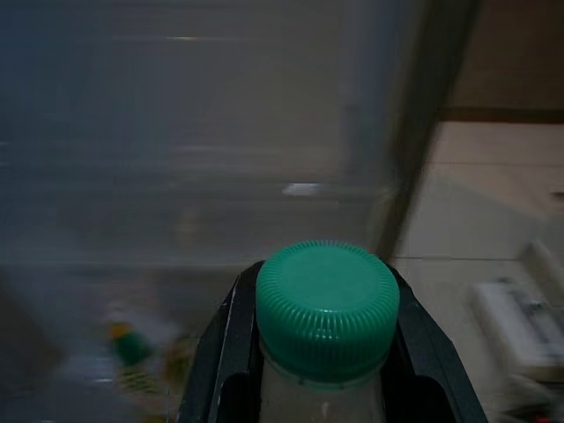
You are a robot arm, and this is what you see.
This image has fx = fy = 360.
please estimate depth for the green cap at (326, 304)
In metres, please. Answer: It's roughly 0.064 m from the lens.
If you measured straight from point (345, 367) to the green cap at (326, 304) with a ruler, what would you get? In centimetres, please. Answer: 1.2 cm
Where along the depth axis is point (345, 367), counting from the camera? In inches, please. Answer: 2.5 in.
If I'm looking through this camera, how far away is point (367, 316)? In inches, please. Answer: The camera is 2.5 in from point (367, 316).
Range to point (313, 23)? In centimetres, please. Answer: 22.2 cm, roughly.
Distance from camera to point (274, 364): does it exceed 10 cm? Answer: No
